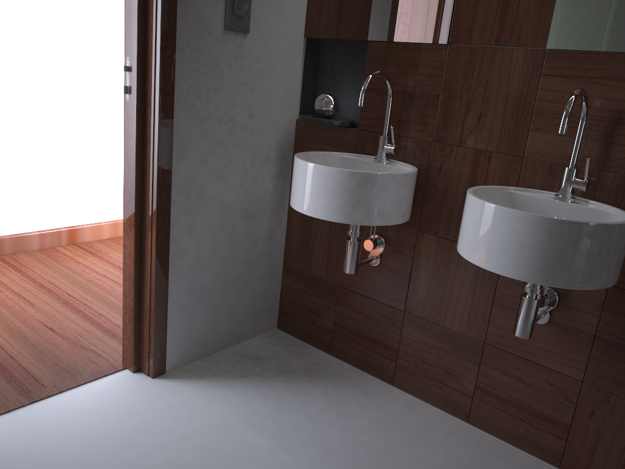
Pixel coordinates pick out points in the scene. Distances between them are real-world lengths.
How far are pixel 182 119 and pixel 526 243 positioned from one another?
1.15m

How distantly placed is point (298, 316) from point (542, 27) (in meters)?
1.46

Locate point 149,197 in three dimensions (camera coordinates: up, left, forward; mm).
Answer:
(125, 550, 1829)

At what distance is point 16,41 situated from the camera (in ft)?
9.20

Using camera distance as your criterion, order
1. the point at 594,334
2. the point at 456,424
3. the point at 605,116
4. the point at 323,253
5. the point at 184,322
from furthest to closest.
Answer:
the point at 323,253 → the point at 184,322 → the point at 456,424 → the point at 594,334 → the point at 605,116

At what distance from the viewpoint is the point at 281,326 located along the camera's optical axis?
97.4 inches

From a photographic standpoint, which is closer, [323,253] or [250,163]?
[250,163]

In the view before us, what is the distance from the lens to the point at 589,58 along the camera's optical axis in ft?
4.96

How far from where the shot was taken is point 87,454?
1586 mm

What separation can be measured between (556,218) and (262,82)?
1216mm

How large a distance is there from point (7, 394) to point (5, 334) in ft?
1.49

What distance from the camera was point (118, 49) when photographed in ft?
10.6

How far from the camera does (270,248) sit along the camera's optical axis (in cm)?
232

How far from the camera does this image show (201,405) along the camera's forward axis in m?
1.87

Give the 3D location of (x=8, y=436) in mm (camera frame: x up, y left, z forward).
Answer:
(-605, 913, 1624)

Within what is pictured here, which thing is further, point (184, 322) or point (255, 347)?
point (255, 347)

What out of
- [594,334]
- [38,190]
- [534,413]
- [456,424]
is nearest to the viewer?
[594,334]

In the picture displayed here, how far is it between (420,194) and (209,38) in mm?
898

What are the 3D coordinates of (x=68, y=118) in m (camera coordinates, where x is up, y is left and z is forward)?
(0.67, 1.40, 3.11)

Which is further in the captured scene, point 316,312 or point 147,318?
point 316,312

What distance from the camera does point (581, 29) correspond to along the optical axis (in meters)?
1.51

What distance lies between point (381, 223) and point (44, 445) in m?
1.21

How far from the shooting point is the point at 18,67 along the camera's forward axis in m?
2.84
